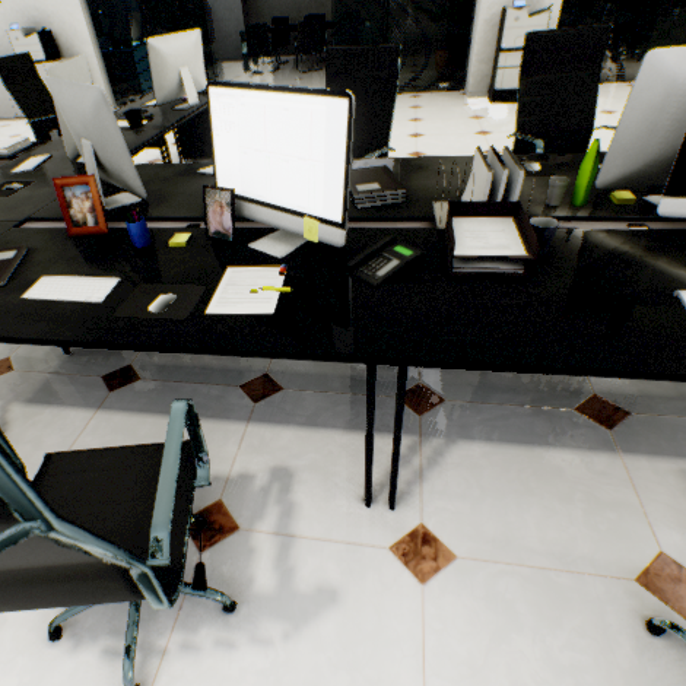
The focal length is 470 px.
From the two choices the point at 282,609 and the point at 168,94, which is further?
the point at 168,94

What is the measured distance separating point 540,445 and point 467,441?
0.28m

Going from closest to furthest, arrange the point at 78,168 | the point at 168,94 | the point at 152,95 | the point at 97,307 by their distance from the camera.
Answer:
the point at 97,307, the point at 78,168, the point at 168,94, the point at 152,95

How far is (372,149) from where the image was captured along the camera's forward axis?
3.00 m

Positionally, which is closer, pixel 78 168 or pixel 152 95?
pixel 78 168

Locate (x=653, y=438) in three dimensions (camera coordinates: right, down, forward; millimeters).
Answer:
(1218, 387, 1967)

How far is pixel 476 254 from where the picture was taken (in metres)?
1.51

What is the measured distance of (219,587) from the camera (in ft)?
4.78

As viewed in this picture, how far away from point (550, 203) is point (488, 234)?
1.67 ft

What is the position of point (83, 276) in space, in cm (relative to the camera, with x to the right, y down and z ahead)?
(-94, -24, 161)

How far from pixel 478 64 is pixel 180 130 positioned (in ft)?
14.5

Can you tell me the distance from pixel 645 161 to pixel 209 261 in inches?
62.3

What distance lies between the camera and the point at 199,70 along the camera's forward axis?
4026 mm

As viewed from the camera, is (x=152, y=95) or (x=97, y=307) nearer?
(x=97, y=307)

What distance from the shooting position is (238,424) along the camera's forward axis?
204 cm

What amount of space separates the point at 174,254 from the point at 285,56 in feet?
43.2

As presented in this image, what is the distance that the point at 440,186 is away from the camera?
7.19 feet

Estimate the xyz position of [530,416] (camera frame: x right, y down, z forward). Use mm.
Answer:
(787, 321, 2067)

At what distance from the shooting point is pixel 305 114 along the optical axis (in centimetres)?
144

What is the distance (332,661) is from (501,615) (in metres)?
0.52

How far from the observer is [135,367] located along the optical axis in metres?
2.37

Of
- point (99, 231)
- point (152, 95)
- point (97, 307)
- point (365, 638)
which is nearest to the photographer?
point (365, 638)

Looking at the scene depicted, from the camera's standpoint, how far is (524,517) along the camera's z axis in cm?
168
